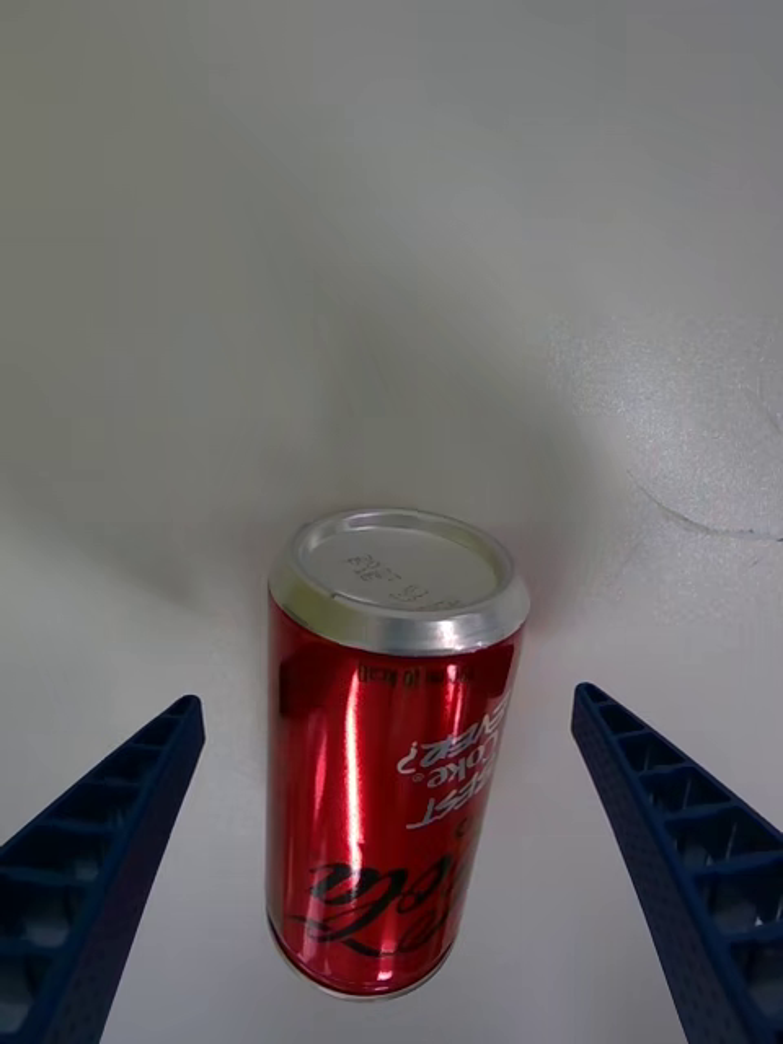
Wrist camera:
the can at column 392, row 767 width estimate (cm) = 4.7
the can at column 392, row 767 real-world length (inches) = 4.4
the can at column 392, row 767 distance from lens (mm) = 114
